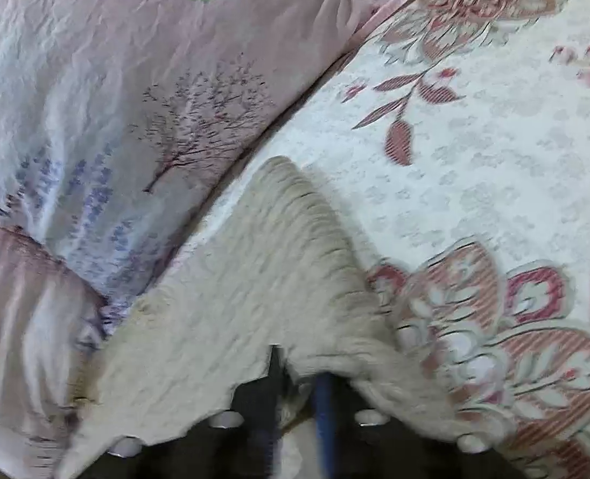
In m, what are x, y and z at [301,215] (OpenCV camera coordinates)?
(0.003, -0.012, 0.162)

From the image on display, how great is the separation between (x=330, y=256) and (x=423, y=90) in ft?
0.388

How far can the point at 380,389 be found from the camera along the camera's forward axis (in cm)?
9.3

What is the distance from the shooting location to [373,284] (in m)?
0.137

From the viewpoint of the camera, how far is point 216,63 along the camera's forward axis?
0.229m

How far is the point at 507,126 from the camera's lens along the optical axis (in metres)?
0.122

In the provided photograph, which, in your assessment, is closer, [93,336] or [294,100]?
[294,100]

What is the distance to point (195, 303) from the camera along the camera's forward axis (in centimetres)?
21.6

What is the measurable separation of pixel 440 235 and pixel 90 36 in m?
0.283

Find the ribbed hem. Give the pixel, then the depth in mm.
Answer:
[299,202], 165 mm

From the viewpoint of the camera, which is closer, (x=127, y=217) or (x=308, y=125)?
(x=308, y=125)

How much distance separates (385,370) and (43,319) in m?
0.363

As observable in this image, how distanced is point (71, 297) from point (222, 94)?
0.268 metres

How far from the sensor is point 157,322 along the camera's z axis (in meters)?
0.249

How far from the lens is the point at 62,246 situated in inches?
10.94

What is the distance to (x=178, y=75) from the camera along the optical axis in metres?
0.226

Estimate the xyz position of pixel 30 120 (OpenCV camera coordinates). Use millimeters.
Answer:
(-232, -113, 210)

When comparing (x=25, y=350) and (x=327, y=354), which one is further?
(x=25, y=350)
